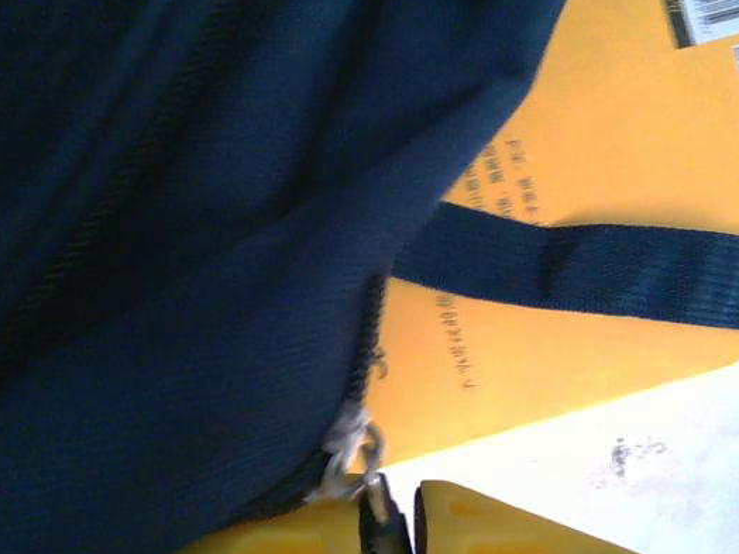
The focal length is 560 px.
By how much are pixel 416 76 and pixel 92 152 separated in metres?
0.082

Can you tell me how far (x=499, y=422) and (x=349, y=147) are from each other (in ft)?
0.270

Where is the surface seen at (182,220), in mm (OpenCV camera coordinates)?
(-44, -13, 134)

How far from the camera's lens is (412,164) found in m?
0.129

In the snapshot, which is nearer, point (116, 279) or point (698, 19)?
point (116, 279)

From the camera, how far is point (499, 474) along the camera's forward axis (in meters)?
0.162

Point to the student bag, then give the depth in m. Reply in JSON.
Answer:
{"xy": [164, 243], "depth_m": 0.133}

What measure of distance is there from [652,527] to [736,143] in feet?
0.381

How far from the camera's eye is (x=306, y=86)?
0.143 m

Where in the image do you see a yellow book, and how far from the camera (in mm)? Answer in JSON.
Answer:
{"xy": [628, 130], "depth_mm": 150}

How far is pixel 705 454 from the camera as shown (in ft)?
0.536

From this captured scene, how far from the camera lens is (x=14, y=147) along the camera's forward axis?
0.447 feet

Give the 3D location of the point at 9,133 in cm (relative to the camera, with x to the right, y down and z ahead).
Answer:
(-8.6, -3.4, 13.7)

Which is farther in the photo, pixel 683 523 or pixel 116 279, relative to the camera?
pixel 683 523

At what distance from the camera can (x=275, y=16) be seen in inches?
5.57

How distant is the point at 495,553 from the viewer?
0.226 ft

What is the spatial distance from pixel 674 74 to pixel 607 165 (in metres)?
0.033

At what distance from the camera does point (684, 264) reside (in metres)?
0.147
